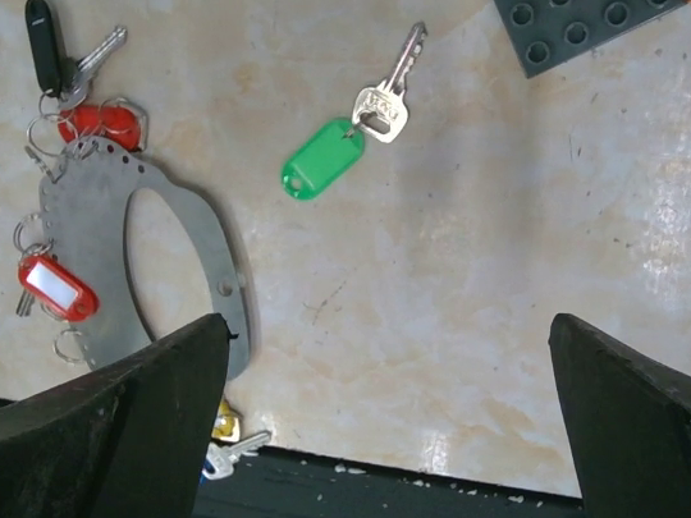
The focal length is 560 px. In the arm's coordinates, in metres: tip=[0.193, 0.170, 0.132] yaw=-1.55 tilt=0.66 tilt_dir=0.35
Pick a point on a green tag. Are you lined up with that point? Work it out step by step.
Green tag: pixel (329, 154)
Where the gripper would land if lowered vertically: (454, 227)
Offset right in the picture ~ -0.058 m
Offset up in the picture ~ 0.034 m
Picture right, in the arm's axes = (cos(yaw), sin(yaw)) = (cos(-1.55), sin(-1.55)) = (0.021, -1.000)
Picture up, in the arm's axes = (-sin(yaw), cos(yaw)) = (1.000, 0.021)
Move = offset right * picture right + offset up * picture up = -0.058 * (0.021, -1.000) + 0.034 * (1.000, 0.021) = (0.033, 0.059) m
Goal = tip + move = (0.193, 0.170) + (0.033, 0.059) = (0.226, 0.229) m
Distance to move = sqrt(0.033**2 + 0.059**2) = 0.068 m
Lined up (within 0.02 m)? 0.068 >= 0.02, so no
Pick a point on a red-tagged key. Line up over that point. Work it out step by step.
Red-tagged key: pixel (46, 279)
Where the gripper would land if lowered vertically: (454, 227)
Offset right in the picture ~ -0.231 m
Offset up in the picture ~ -0.040 m
Picture right, in the arm's axes = (cos(yaw), sin(yaw)) = (cos(-1.55), sin(-1.55)) = (0.021, -1.000)
Picture up, in the arm's axes = (-sin(yaw), cos(yaw)) = (1.000, 0.021)
Move = offset right * picture right + offset up * picture up = -0.231 * (0.021, -1.000) + (-0.040) * (1.000, 0.021) = (-0.045, 0.230) m
Goal = tip + move = (0.193, 0.170) + (-0.045, 0.230) = (0.148, 0.400) m
Distance to move = sqrt((-0.045)**2 + 0.230**2) = 0.234 m
Lined up before the move (within 0.02 m)? 0.234 >= 0.02, so no
